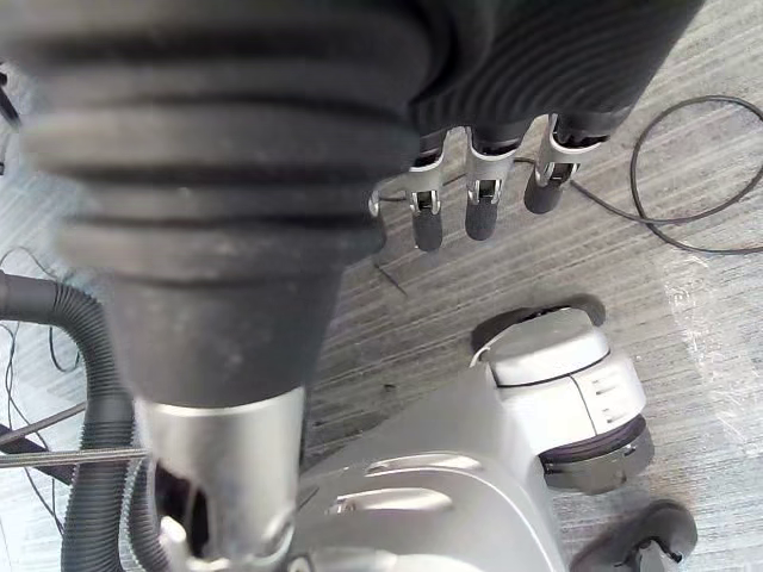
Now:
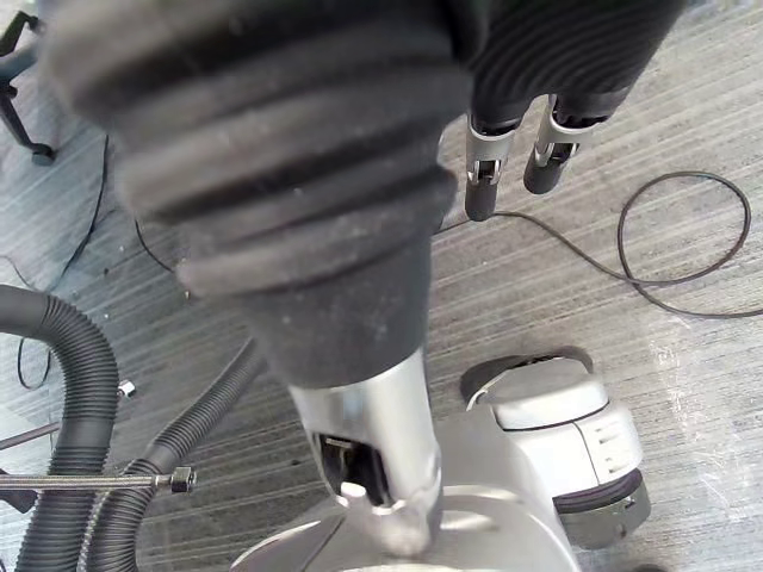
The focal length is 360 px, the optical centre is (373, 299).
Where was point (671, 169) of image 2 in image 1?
[689, 95]
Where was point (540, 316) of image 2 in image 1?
[549, 266]
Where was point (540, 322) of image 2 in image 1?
[550, 272]
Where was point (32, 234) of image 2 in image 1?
[44, 223]
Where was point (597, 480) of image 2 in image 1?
[594, 431]
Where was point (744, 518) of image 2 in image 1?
[761, 453]
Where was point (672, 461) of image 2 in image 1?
[688, 401]
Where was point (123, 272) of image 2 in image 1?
hidden
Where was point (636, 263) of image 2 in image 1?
[650, 202]
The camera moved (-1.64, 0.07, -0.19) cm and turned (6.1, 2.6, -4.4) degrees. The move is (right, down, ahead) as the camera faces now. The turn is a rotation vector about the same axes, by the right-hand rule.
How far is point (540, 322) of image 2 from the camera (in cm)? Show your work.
Match in image 1: (550, 272)
Lens distortion: small
Corrected for the turn = (550, 272) rotated by (-6.1, -2.6, 4.4) degrees = (530, 323)
Parallax in x = 530 - 540 = -10 px
Pixels from centre = 530 - 373 = 157 px
Depth = (focal length · move right - pixels from centre · move ahead) / parallax = (360 · (-1.64) - 157 · (-0.19)) / (-10) = (-590.4 - (-29.83)) / (-10) = -560.57 / (-10) = 56.1 cm
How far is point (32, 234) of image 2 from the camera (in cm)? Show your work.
Match in image 1: (44, 223)
Lens distortion: small
Corrected for the turn = (44, 223) rotated by (-6.1, -2.6, 4.4) degrees = (26, 234)
Parallax in x = 26 - 32 = -6 px, too small to triangulate
Depth by eye ≈ 105.5 cm
